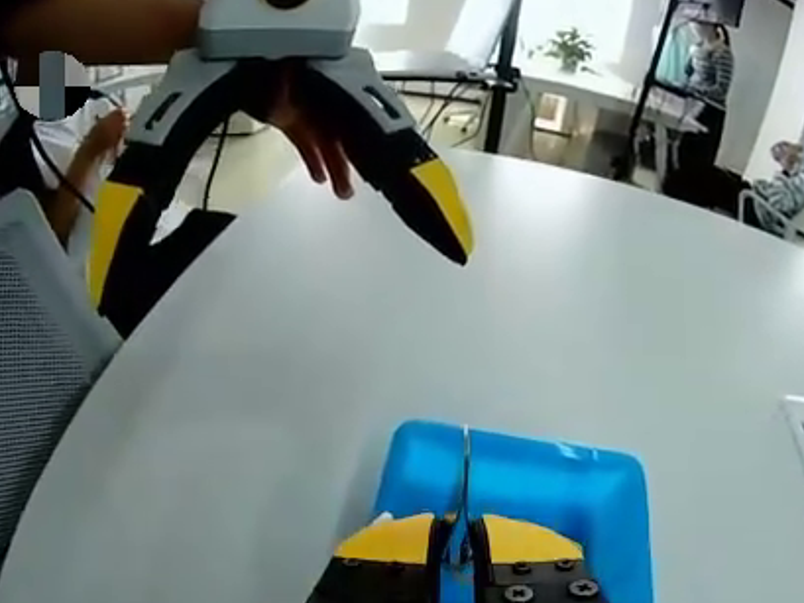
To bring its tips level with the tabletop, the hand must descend 8 centimeters.
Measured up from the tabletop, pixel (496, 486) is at 2 centimeters.
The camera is 21 centimeters above the tabletop.
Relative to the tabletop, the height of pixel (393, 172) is 14 centimeters.
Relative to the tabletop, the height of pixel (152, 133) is 17 centimeters.
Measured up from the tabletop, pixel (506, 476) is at 3 centimeters.
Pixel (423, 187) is 14 centimeters above the tabletop.
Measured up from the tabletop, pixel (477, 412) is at 0 centimeters.
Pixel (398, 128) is 16 centimeters above the tabletop.
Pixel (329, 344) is 0 centimeters above the tabletop.
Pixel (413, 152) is 15 centimeters above the tabletop.
